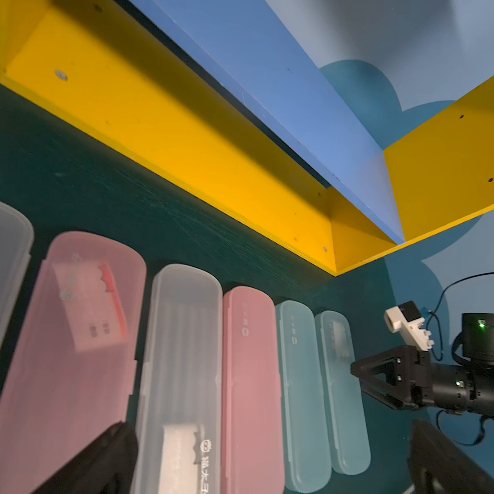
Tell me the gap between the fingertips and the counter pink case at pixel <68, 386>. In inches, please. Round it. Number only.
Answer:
7
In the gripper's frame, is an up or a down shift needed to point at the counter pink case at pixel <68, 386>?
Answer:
down
